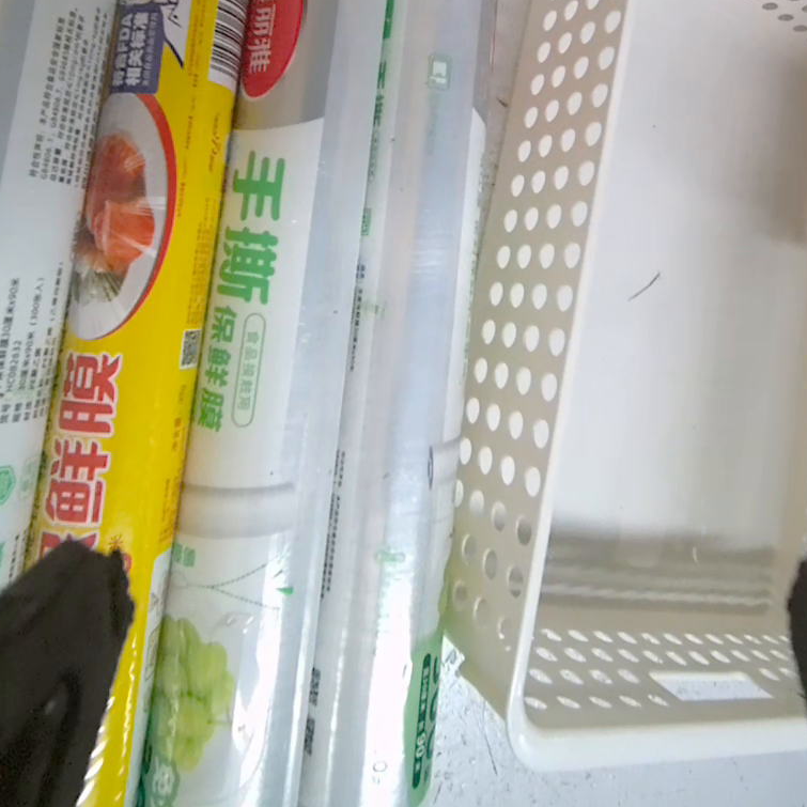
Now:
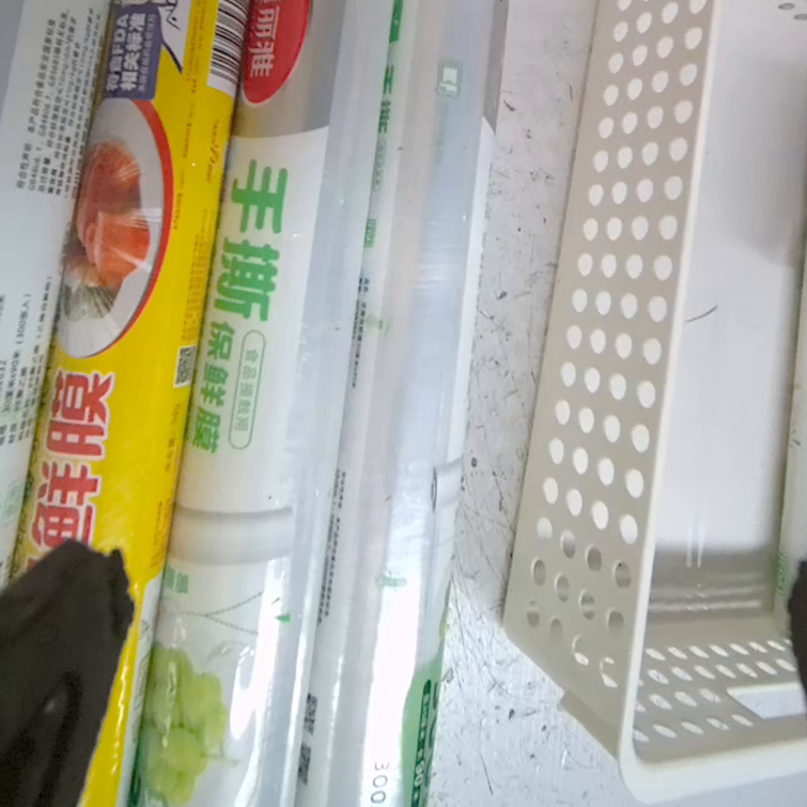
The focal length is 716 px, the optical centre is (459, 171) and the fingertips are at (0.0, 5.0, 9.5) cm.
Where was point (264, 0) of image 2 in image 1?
out of view
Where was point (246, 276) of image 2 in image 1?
[247, 261]
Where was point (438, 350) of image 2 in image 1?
[433, 333]
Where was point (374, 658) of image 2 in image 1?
[377, 632]
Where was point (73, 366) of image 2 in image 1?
[83, 347]
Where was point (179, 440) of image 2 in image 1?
[185, 420]
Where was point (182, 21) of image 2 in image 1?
[183, 19]
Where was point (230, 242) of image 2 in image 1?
[231, 229]
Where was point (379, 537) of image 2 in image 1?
[379, 513]
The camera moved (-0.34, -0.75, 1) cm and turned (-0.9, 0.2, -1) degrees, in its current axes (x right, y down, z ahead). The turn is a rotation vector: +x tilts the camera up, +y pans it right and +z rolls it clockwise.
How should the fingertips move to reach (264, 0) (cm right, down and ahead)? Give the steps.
Same point in image 1: out of view, so can't triangulate
Depth by eye ≈ 23.3 cm
Right of the camera ≈ -6.3 cm
Down from the camera ≈ -5.2 cm
Offset = (right, down, depth) - fingertips = (-6.3, -5.2, 23.3) - (0.0, 5.0, 9.5) = (-6.3, -10.2, 13.8) cm
Between the fingers? no
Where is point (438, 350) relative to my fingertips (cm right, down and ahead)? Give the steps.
Same point in image 1: (433, 333)
Lens distortion: small
Without the rotation = (433, 333) rotated by (0.9, -0.2, 1) degrees = (428, 321)
Disparity in y = 321 - 350 = -29 px
Pixels from centre = 321 - 171 = 150 px
Depth = (focal length * move down - pixels from centre * move ahead) / disparity = (716 * (-0.75) - 150 * 1) / (-29) = (-537 - 150) / (-29) = -687 / (-29) = 23.7 cm
Right of the camera ≈ -0.7 cm
Down from the camera ≈ 5.6 cm
Offset = (right, down, depth) - fingertips = (-0.7, 5.6, 23.7) - (0.0, 5.0, 9.5) = (-0.7, 0.6, 14.2) cm
Between the fingers? no
